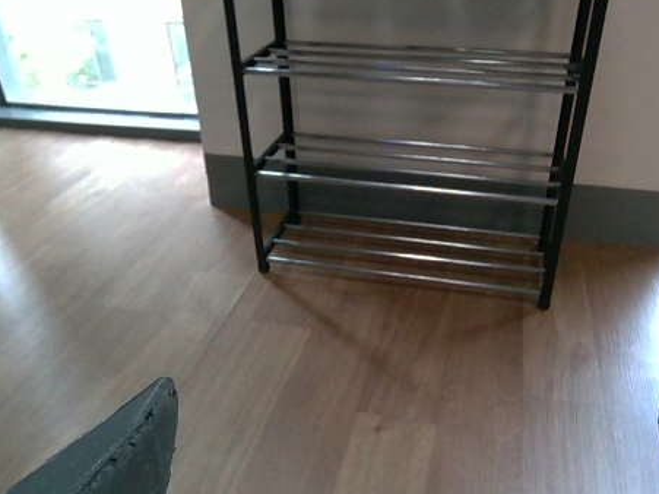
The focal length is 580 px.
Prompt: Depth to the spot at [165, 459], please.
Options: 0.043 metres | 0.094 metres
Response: 0.094 metres

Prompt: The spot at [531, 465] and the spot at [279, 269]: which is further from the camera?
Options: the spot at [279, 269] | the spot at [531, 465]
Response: the spot at [279, 269]

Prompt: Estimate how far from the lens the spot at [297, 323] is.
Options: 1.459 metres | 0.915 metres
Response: 0.915 metres

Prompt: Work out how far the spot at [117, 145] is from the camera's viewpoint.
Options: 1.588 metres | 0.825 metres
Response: 1.588 metres

